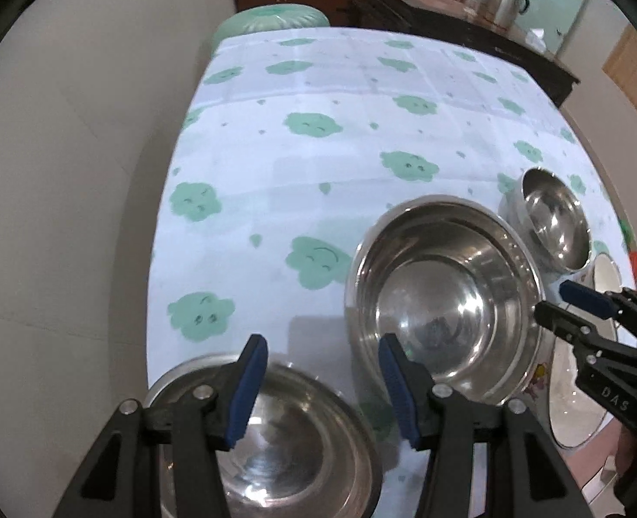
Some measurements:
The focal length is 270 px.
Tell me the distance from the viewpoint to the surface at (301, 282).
22.9 centimeters.
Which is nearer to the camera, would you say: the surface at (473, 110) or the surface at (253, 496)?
The surface at (253, 496).
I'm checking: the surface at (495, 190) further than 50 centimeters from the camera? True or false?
False.
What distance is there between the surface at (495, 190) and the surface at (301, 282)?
25.8 centimeters.
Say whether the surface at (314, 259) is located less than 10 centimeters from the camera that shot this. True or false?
False.
